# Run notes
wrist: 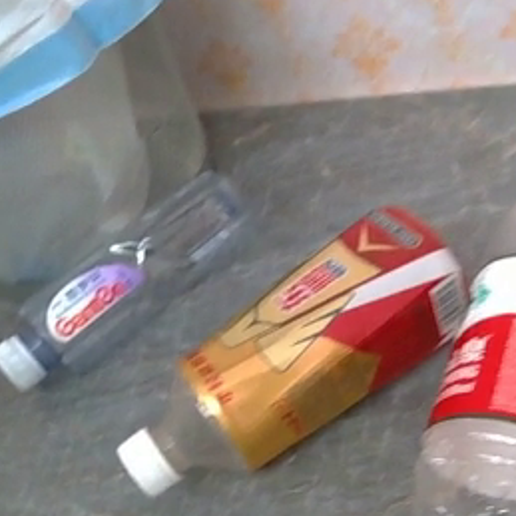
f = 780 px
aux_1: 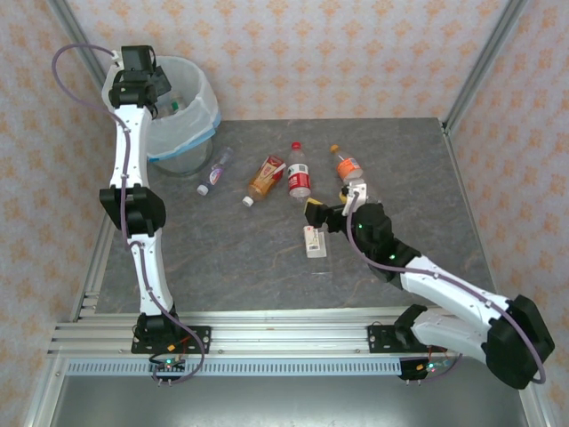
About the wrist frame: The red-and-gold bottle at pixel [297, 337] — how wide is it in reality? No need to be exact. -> 7 cm
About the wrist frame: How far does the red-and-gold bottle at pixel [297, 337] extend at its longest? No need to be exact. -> 18 cm
